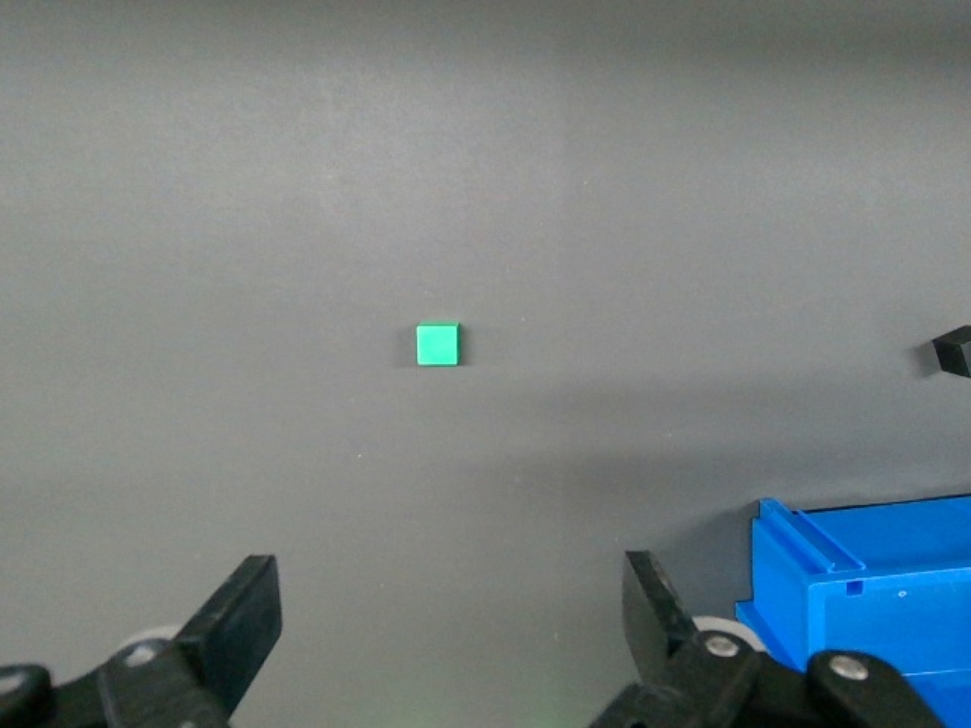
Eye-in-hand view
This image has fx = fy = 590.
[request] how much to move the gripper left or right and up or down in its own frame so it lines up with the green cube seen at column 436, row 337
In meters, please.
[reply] Left 0.039 meters, then up 0.059 meters
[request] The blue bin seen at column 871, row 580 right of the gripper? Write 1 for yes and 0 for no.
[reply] 1
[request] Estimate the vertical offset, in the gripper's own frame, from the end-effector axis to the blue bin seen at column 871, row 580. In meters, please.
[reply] Down 0.124 meters
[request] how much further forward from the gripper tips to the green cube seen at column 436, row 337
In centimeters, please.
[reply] Approx. 37.6 centimeters
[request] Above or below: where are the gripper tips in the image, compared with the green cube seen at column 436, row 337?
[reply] Below
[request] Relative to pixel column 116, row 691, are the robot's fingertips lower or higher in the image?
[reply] Higher
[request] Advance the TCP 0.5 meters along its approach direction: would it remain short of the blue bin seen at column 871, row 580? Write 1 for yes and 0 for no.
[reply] 0
